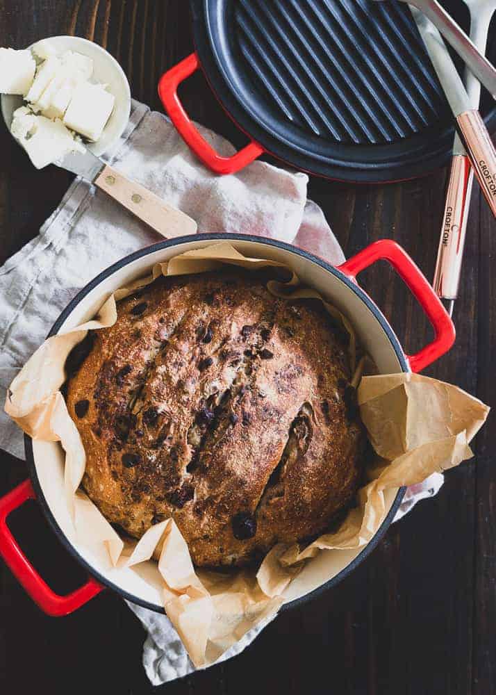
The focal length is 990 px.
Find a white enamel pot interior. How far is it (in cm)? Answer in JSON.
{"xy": [137, 267], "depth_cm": 65.7}
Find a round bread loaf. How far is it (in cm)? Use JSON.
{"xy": [218, 415], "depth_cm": 64.8}
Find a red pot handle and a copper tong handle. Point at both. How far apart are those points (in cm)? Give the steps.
Red pot handle: pixel (417, 292), depth ≈ 66.7 cm
Copper tong handle: pixel (453, 228), depth ≈ 72.6 cm
Gap across the image ≈ 6.2 cm
Depth gap = 72.6 - 66.7 = 5.9 cm
Distance = √(gap across the image² + depth gap²) = √(6.2² + 5.9²) = 8.6 cm
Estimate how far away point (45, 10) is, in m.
0.74
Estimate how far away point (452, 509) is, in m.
0.78
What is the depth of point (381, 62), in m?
0.75
